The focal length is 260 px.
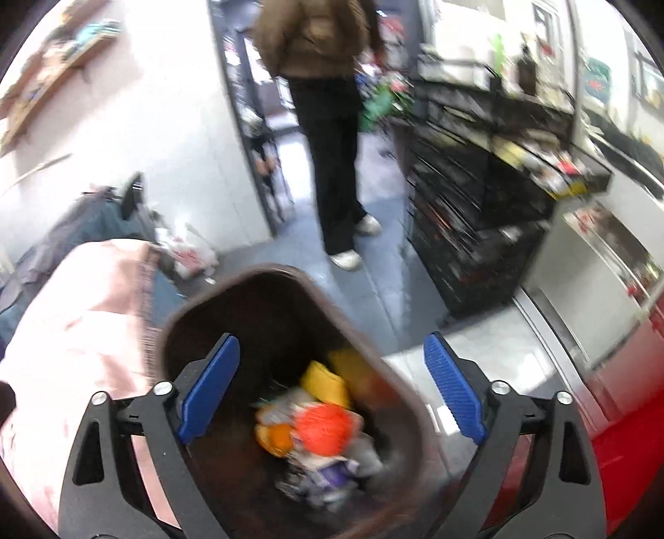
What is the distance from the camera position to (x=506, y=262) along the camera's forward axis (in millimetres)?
713

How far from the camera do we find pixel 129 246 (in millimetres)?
399

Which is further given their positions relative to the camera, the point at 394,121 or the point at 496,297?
the point at 394,121

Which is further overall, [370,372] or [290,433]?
[290,433]

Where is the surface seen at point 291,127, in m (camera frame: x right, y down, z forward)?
(-0.705, -2.371, 3.789)

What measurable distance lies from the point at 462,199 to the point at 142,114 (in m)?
1.426

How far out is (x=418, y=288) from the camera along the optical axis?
1.065m

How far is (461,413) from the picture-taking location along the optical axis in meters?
0.070

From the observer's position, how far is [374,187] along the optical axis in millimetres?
2049

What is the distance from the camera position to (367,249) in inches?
51.79

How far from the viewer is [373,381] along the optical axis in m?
0.228

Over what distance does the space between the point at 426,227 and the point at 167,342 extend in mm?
952

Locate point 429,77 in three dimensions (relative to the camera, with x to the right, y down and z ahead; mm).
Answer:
(310, -618, 614)

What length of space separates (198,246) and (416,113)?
122.6cm

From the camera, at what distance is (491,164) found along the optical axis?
473 millimetres

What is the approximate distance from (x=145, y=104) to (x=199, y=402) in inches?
54.92

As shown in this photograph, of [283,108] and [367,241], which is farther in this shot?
[283,108]

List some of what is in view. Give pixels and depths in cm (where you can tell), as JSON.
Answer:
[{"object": "dark brown trash bin", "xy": [249, 307], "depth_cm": 31.6}, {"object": "yellow net", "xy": [324, 384]}, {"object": "black wire rack", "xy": [477, 207]}, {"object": "orange net", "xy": [324, 429]}, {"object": "purple cup", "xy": [332, 477], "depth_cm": 28.8}, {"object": "brown jacket", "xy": [319, 45]}]
